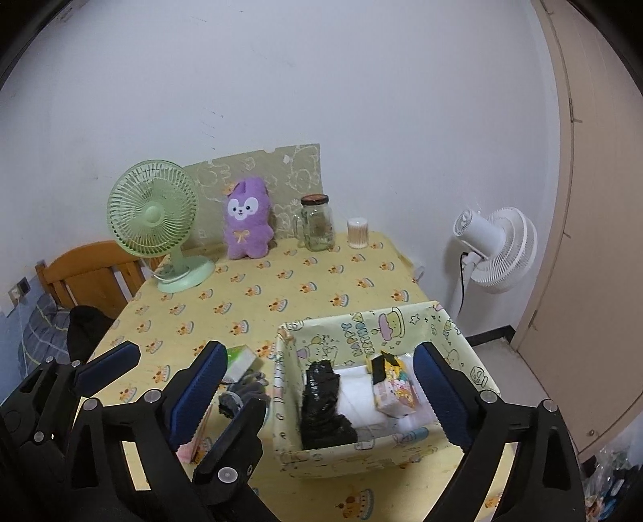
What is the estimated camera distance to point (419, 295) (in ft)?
1.476

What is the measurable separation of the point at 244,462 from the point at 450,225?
88.6 cm

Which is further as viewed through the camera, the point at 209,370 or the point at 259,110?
the point at 259,110

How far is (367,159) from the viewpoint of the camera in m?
0.649

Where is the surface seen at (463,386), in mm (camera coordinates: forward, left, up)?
(73, -52, -40)

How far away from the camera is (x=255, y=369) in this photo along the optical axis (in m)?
0.334

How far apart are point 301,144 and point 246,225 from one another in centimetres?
27.2

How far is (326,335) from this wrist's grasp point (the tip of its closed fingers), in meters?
0.150

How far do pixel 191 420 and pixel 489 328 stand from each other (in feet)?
4.659

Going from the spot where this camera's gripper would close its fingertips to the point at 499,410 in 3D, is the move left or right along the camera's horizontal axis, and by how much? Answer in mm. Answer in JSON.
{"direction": "right", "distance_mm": 58}

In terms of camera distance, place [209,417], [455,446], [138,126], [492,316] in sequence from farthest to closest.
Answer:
[492,316]
[138,126]
[209,417]
[455,446]

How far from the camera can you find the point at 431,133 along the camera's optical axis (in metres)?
0.610

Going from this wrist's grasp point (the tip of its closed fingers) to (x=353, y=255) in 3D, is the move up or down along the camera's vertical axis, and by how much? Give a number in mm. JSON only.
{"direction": "up", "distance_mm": 90}

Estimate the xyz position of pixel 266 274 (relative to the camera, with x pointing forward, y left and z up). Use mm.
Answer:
(573, 126, 5)

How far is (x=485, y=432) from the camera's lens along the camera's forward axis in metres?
0.050

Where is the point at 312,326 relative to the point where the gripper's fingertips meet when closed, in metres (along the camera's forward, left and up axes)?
(0.139, 0.009, -0.018)

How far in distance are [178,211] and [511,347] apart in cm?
164.0

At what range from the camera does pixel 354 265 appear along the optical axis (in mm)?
570

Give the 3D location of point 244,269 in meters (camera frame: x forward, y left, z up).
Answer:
(0.601, 0.189, 0.018)

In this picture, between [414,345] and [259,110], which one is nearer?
[414,345]

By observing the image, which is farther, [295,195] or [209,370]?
[295,195]

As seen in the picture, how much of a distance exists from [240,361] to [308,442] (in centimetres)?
14.1

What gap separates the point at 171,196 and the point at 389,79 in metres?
0.651

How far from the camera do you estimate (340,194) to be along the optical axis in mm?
700

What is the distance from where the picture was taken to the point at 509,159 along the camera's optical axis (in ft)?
2.091

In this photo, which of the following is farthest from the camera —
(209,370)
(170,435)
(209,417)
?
(209,417)

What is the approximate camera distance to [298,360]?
289 mm
